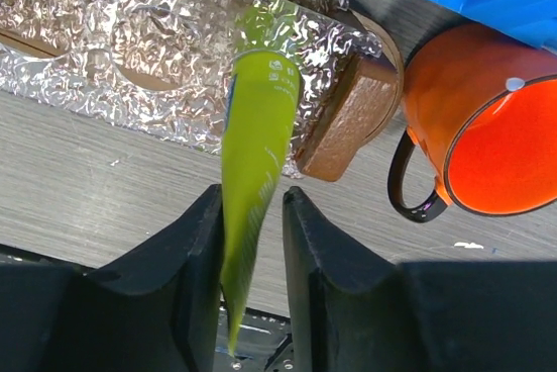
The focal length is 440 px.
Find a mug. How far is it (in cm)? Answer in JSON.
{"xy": [464, 92], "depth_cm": 21.9}
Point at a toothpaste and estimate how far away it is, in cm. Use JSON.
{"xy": [257, 133], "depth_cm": 13.2}
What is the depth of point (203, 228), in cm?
9.9
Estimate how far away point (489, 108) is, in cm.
29.6
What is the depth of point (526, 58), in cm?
21.3
